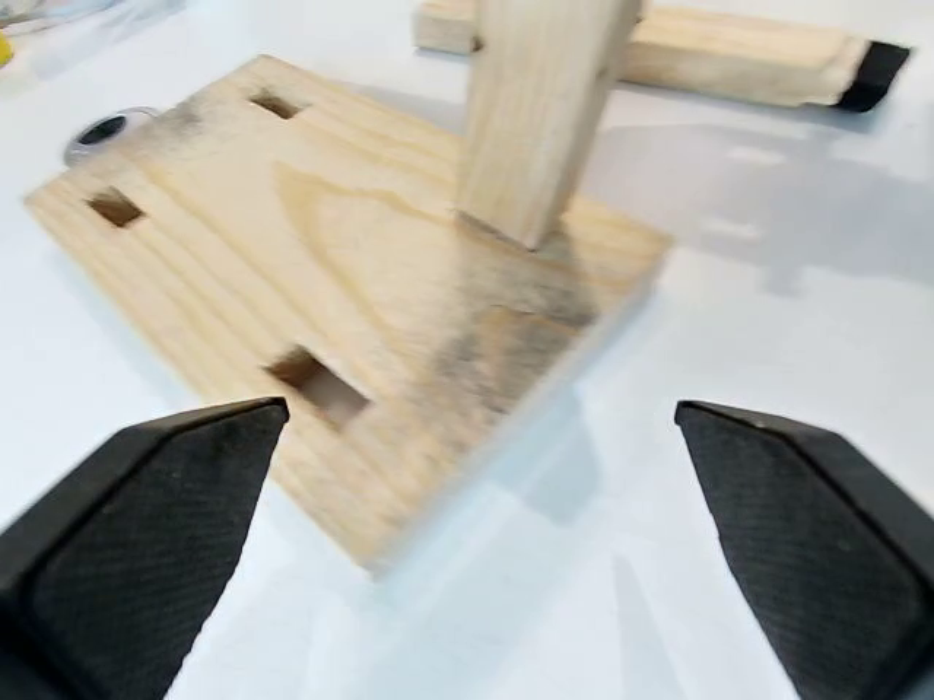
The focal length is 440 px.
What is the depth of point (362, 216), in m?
0.174
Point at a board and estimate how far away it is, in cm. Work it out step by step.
Pixel: (273, 229)
Endpoints: (196, 389), (450, 135)
Span in pixels = sqrt((450 - 196)^2 + (389 - 135)^2) = 359 px
Physical span ≈ 14.7 cm
Distance = focal length * physical span / span in pixels = 440 * 14.7 / 359 = 18.0 cm
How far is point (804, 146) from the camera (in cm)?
21.5
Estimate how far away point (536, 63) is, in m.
0.130
